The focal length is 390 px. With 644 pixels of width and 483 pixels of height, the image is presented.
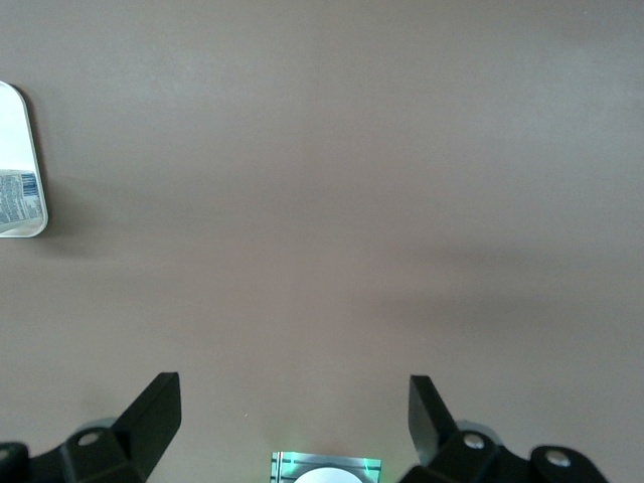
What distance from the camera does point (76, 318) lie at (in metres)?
0.627

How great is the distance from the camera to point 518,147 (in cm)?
55.0

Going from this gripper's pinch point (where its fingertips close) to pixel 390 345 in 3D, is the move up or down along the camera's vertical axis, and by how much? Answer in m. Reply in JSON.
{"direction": "down", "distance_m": 0.107}

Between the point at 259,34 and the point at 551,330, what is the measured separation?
2.052 feet

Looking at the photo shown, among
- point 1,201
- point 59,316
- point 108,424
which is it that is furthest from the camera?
point 108,424

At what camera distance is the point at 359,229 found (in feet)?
1.913

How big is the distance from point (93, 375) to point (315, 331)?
0.387 meters

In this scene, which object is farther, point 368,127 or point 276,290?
point 276,290

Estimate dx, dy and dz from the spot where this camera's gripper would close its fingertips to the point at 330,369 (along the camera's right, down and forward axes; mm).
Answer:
(21, 150, 480)

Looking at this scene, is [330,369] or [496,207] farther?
[330,369]

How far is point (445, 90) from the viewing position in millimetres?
532

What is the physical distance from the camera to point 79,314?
62.5 centimetres

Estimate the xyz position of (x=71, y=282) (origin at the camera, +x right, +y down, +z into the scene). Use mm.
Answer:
(-400, 62, 611)

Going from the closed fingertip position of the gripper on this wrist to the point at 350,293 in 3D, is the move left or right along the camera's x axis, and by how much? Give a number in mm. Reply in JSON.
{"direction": "right", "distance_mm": 52}

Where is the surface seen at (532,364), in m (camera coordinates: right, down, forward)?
(0.343, 0.201, 0.636)

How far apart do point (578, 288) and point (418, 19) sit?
46.5 centimetres

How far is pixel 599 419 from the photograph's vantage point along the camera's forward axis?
0.660 metres

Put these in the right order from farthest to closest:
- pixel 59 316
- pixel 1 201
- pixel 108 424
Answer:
pixel 108 424 → pixel 59 316 → pixel 1 201

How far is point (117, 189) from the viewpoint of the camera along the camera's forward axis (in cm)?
57.3

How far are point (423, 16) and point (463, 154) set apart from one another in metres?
0.190

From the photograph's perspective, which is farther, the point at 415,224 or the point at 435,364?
the point at 435,364

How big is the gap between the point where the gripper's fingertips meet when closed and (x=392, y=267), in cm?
44.9

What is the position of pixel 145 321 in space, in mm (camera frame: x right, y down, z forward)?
(-290, 127, 626)

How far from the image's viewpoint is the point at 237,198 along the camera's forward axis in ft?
1.884

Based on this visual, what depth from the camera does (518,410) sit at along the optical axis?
658 millimetres

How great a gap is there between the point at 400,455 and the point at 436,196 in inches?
18.12

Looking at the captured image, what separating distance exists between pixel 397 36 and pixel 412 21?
25 millimetres
